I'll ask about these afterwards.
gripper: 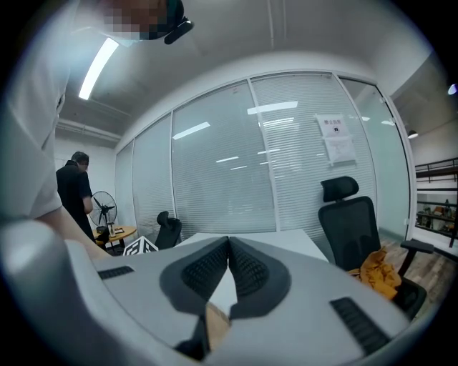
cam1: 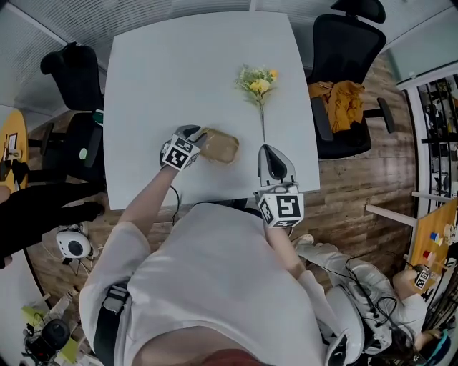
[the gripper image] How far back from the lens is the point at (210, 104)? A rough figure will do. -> About 108 cm.
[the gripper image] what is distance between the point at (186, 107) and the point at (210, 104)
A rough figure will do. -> 37 cm or so.
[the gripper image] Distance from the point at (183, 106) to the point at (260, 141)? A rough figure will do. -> It's about 118 cm.
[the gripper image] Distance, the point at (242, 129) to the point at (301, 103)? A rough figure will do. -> roughly 66 cm
